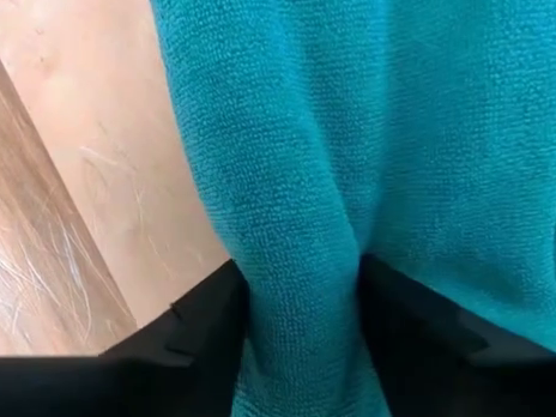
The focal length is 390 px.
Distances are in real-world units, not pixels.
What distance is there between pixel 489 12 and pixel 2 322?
0.17m

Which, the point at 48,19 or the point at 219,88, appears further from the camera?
the point at 48,19

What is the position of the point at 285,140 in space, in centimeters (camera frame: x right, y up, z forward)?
(0.2, 1.5, 8.6)

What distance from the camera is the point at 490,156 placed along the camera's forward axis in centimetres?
9.8

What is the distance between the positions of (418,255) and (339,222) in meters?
0.03

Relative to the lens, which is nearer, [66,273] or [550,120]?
[550,120]

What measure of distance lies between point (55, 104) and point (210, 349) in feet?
0.30

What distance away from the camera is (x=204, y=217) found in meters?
0.12

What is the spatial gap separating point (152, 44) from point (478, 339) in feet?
0.34

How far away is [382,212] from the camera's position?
0.10m

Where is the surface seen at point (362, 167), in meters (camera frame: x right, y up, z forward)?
(0.022, 0.011, 0.100)

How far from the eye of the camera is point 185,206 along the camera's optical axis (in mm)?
115

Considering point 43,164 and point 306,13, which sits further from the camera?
point 43,164

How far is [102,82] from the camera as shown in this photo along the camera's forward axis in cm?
11.0

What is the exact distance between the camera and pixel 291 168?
87 millimetres

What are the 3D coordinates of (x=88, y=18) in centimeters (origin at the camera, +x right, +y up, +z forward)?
(-5.3, 5.3, 10.7)

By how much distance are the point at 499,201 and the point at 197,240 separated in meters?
0.08

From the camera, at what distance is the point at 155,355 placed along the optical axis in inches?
2.18

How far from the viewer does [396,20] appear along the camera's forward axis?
0.10m

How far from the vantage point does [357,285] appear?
0.322 feet

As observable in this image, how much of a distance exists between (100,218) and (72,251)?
0.047 ft
